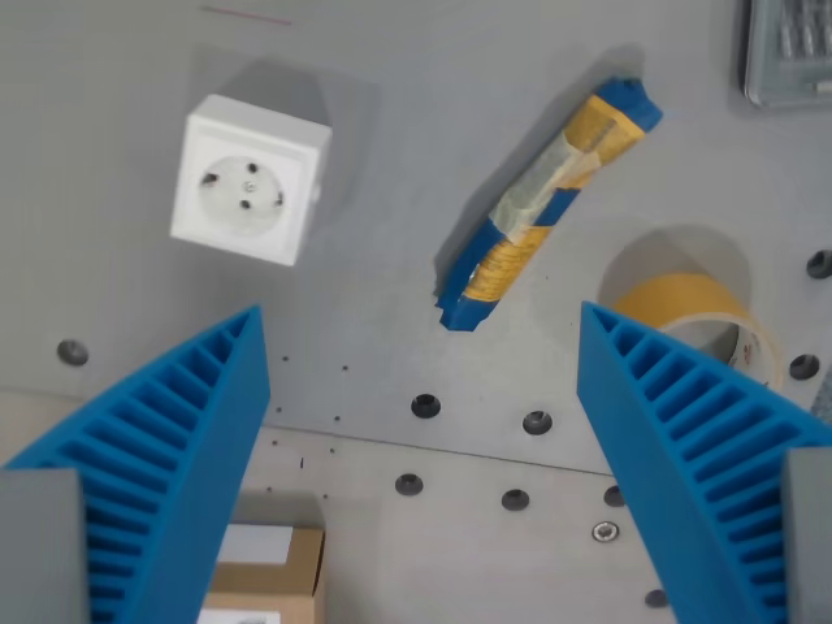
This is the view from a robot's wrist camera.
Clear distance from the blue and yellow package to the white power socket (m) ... 0.078
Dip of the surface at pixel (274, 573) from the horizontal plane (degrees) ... 90
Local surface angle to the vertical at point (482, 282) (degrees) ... 71
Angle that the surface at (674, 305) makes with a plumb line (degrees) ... 0
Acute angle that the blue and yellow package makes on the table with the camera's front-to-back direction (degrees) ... 35
